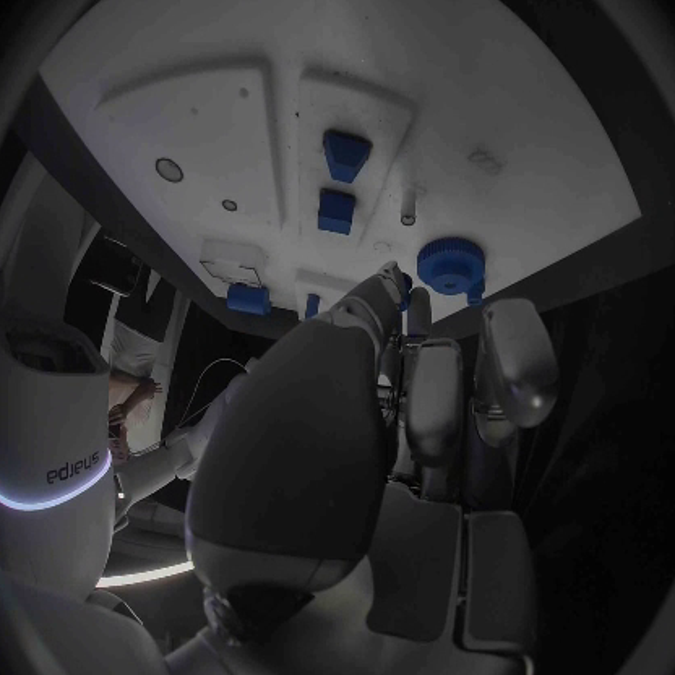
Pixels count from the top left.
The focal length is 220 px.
> Does the knob at column 451, row 263 appear closer to the camera than the surface at column 234, row 292 in this picture?
yes
> Could you check if the surface at column 223, row 284 is closer to the camera than 7.3 in?
no
> What is the distance between the camera and the surface at column 270, row 145 in inches? Just the number.
4.0
> Is the gap between the camera and the surface at column 393, row 179 smaller than 3 in?
no
> How far is the surface at column 443, row 130 from me, looking through this camera in inches? Just the number.
3.3
